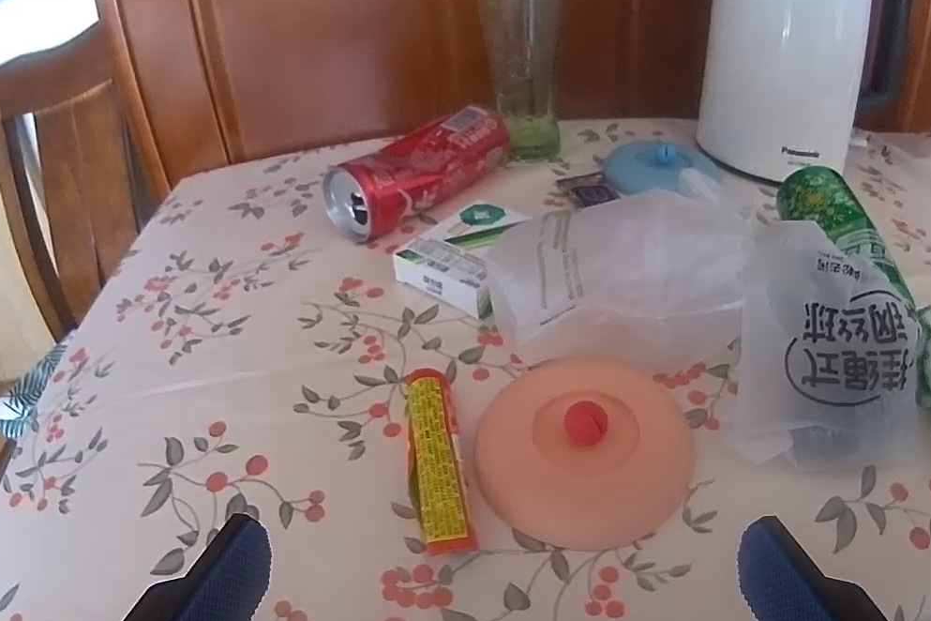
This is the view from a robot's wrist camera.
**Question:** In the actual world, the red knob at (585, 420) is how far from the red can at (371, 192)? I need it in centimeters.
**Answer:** 21.0 centimeters

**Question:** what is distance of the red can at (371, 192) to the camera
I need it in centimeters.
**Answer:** 34.9 centimeters

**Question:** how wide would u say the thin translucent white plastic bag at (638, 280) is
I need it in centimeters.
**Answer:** 7.3 centimeters

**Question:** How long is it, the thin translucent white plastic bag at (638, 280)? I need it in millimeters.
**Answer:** 118 millimeters

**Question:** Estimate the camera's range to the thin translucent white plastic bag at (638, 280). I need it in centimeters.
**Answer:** 23.7 centimeters

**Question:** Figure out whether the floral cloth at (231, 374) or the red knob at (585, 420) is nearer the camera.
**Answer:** The red knob

